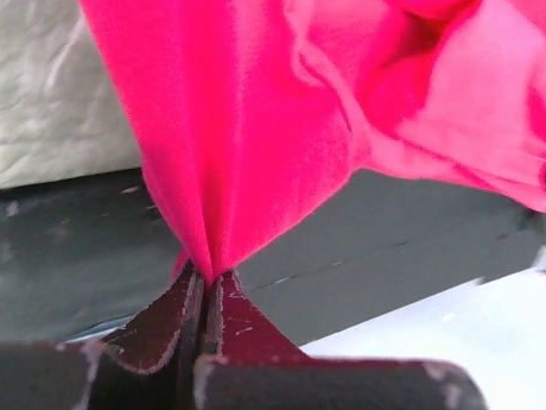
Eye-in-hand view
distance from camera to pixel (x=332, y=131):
16.9 centimeters.
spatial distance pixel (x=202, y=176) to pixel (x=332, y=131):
5.4 centimeters.
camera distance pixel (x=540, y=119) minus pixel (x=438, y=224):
-8.5 centimeters.
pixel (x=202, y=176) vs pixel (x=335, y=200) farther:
Pixel (x=335, y=200).
